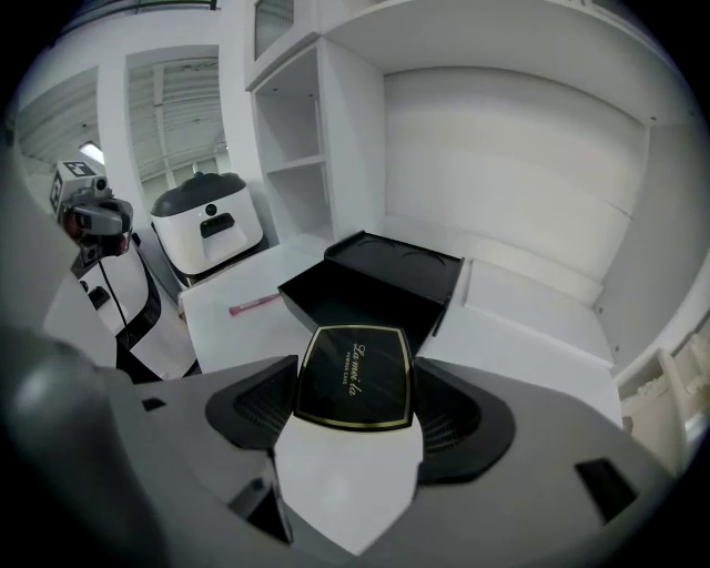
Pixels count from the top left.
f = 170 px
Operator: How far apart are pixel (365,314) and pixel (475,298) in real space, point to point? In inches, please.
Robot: 8.8
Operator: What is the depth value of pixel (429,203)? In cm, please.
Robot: 42.1
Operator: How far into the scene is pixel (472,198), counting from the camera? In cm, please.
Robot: 34.6
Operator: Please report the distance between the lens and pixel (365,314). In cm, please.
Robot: 28.6
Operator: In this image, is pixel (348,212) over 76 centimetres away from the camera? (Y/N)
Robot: N.
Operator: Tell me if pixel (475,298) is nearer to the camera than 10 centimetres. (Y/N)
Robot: N.
